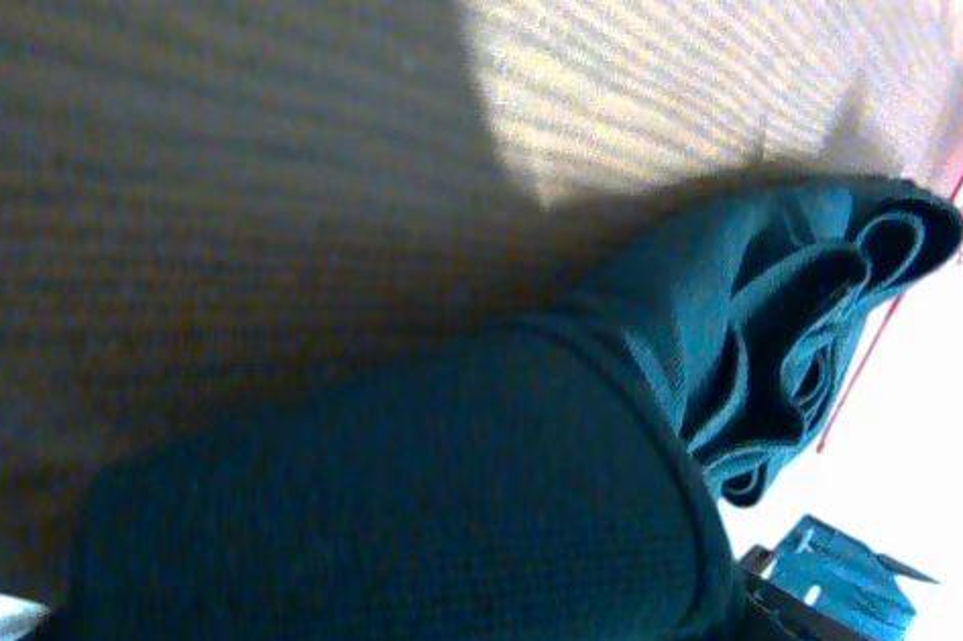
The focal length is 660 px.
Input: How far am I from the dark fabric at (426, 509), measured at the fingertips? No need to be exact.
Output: Right now, the dark fabric at (426, 509) is 3 centimeters from the gripper tips.
